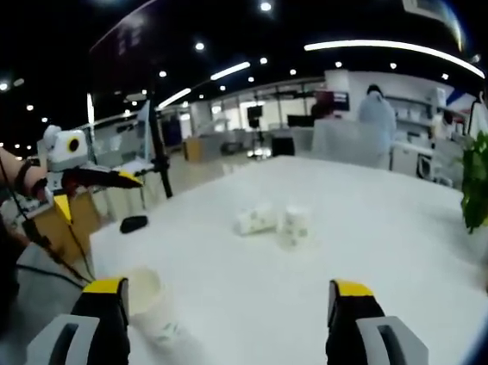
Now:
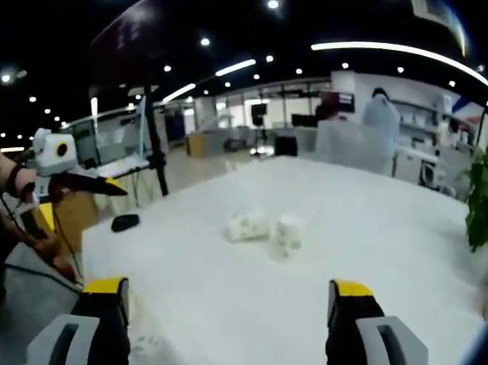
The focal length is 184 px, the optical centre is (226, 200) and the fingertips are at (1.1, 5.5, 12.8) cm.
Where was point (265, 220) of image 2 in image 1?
[272, 213]
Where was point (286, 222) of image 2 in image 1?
[293, 211]
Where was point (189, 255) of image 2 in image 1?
[201, 249]
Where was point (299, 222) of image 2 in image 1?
[305, 210]
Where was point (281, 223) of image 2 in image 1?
[288, 213]
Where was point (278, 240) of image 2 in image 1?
[285, 230]
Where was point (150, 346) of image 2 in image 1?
[174, 337]
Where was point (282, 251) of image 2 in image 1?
[290, 240]
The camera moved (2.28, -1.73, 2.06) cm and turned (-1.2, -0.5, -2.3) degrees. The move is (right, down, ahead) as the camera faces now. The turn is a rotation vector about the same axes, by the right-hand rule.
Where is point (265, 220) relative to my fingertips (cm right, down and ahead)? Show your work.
Match in image 1: (272, 213)
Lens distortion: small
With the camera's turn undone = (272, 213) rotated by (1.2, 0.5, 2.3) degrees = (273, 211)
Disparity in y = 211 - 220 = -9 px, too small to triangulate
Depth by eye ≈ 37.1 cm
Right of the camera = (x - centre x) * depth / focal length = (265 - 226) * 37.1 / 184 = 7.9 cm
Down from the camera = (y - centre y) * depth / focal length = (220 - 200) * 37.1 / 184 = 4.0 cm
Offset = (right, down, depth) - fingertips = (7.9, 4.0, 37.1) - (1.1, 5.5, 12.8) = (6.8, -1.5, 24.3) cm
Is that point where the fingertips would close? no
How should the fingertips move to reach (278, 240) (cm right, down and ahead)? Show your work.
Match in image 1: (285, 230)
Lens distortion: too large to triangulate
Depth by eye ≈ 31.0 cm
Right of the camera ≈ 9.0 cm
Down from the camera ≈ 7.1 cm
Offset = (right, down, depth) - fingertips = (9.0, 7.1, 31.0) - (1.1, 5.5, 12.8) = (7.9, 1.6, 18.2) cm
Is that point where the fingertips would close? no
